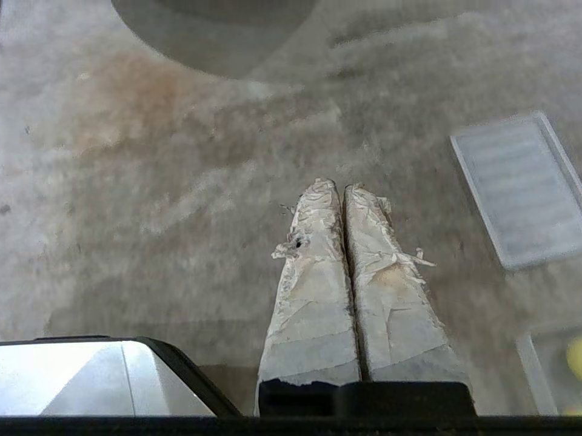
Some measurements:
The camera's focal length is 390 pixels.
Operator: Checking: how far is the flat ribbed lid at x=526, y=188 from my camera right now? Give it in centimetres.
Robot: 67.4
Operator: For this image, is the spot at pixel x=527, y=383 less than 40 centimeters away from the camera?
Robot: No
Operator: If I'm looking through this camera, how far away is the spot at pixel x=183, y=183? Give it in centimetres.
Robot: 77.7
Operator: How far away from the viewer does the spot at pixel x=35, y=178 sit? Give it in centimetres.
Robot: 83.1
